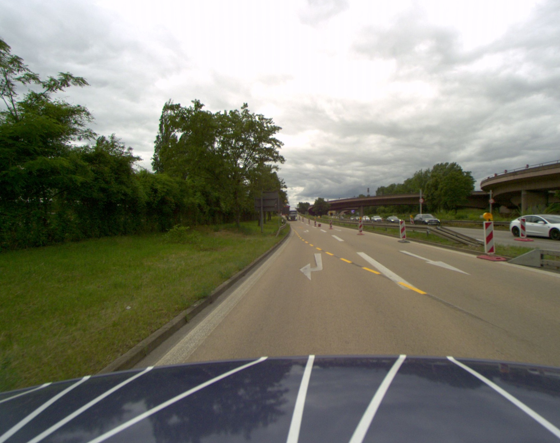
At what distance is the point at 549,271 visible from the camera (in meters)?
6.14

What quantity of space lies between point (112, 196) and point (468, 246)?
15748 millimetres

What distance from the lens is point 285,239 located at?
20396 mm

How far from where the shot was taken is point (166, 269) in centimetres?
853

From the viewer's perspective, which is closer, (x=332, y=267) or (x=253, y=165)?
(x=332, y=267)

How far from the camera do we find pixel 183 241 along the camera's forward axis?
1453 centimetres

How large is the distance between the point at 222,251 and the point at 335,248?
585 cm

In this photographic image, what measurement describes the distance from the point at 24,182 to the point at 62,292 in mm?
5548

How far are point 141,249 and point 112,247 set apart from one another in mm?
1089

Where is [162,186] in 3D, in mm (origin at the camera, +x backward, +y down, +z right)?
(-17656, -2146, -7029)

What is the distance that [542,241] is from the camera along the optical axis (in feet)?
43.9

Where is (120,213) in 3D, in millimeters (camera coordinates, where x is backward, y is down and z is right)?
(-14988, -428, -8005)

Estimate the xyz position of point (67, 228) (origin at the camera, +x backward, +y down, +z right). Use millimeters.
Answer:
(-11949, 272, -8336)

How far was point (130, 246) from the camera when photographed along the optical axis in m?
12.4

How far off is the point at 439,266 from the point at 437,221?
26.9 m

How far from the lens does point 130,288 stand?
6.35 meters

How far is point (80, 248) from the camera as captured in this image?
10984mm

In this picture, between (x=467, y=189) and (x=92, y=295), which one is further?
(x=467, y=189)

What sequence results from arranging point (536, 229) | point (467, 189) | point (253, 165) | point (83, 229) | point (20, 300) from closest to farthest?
point (20, 300)
point (83, 229)
point (536, 229)
point (253, 165)
point (467, 189)

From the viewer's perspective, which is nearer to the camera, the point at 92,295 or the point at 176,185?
the point at 92,295

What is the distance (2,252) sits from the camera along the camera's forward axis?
31.1ft

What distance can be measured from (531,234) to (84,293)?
21067mm

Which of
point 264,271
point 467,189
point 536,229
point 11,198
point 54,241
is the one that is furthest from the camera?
point 467,189
